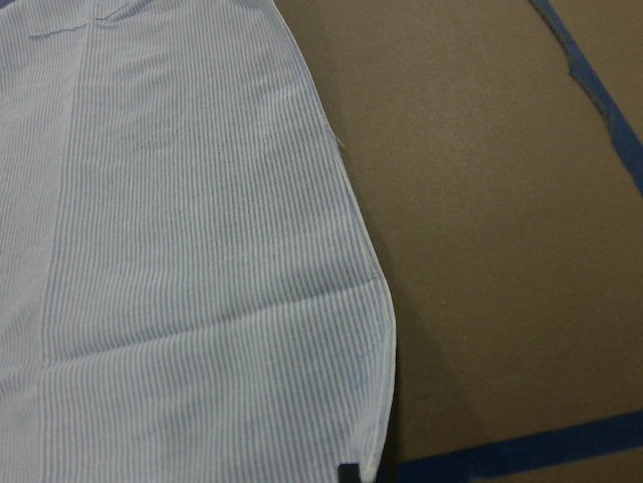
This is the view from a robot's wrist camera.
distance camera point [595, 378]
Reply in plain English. Approximately 0.155m.
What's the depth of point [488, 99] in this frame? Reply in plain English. It's about 0.214m away.
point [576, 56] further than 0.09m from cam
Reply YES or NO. YES.
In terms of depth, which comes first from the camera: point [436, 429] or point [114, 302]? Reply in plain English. It's point [436, 429].
